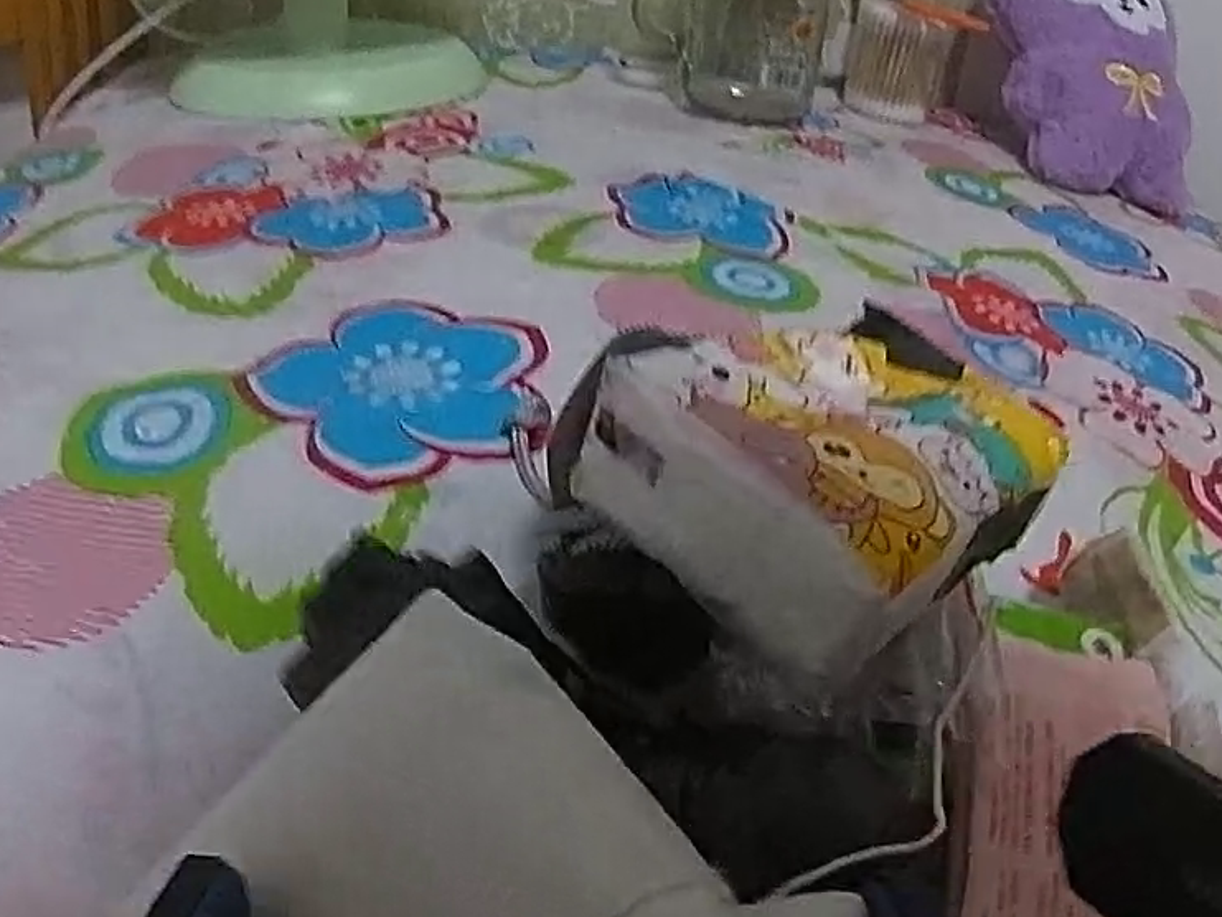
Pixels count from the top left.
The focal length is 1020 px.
Query: What distance separates the cartoon-print tissue pack at (x=820, y=485) from the purple plush bunny at (x=1094, y=98), in centimeters? Number only.
Result: 52.2
Query: The cartoon-print tissue pack at (x=820, y=485) or the purple plush bunny: which one is farther away from the camera?
Result: purple plush bunny
Query: To pick up the cartoon-print tissue pack at (x=820, y=485), how wide is it across, in centimeters? Number only.
Result: 5.2
